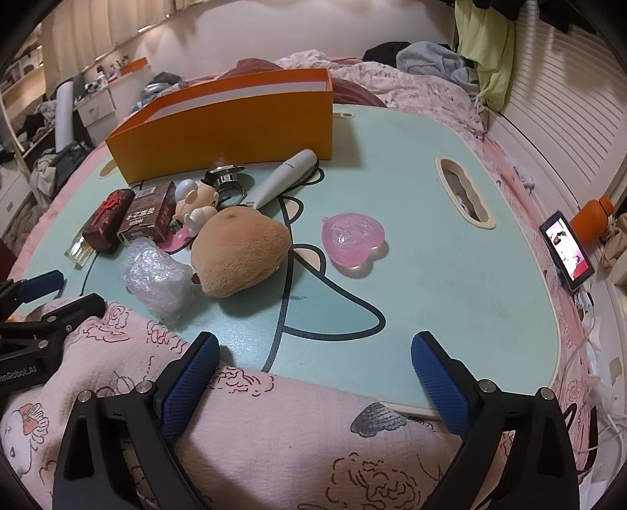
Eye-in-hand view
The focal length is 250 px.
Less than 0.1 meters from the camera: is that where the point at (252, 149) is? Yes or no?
No

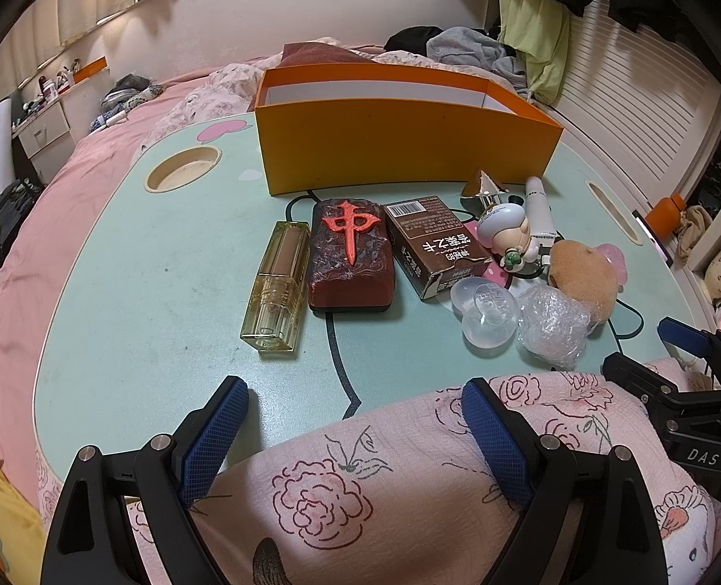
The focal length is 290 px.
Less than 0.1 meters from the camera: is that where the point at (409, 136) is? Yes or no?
No

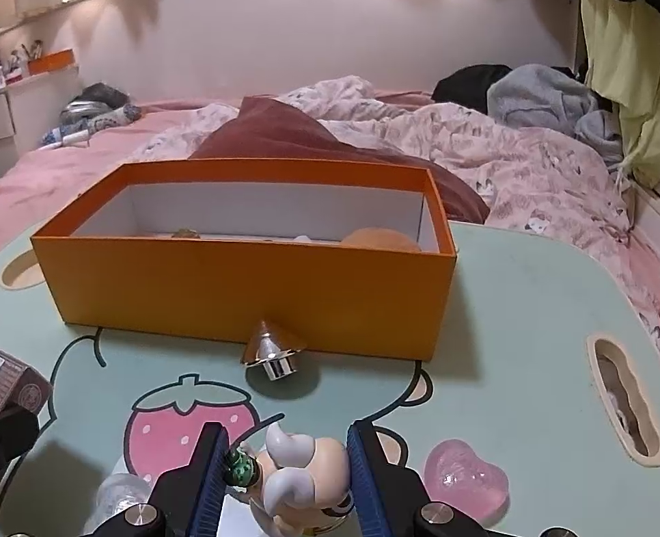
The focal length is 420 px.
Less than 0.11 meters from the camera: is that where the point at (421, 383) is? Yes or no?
No

